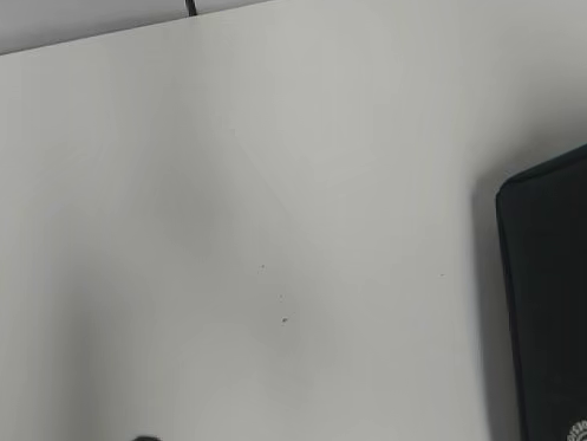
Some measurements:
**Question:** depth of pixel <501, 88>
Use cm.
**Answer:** 46.9 centimeters

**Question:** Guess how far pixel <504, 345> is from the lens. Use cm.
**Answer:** 41.3 centimeters

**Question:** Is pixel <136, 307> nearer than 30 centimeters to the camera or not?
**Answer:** No

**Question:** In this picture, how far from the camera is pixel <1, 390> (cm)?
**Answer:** 41.3 centimeters

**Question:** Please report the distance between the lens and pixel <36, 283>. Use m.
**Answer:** 0.433 meters

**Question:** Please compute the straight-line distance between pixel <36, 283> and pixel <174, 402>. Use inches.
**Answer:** 5.2 inches

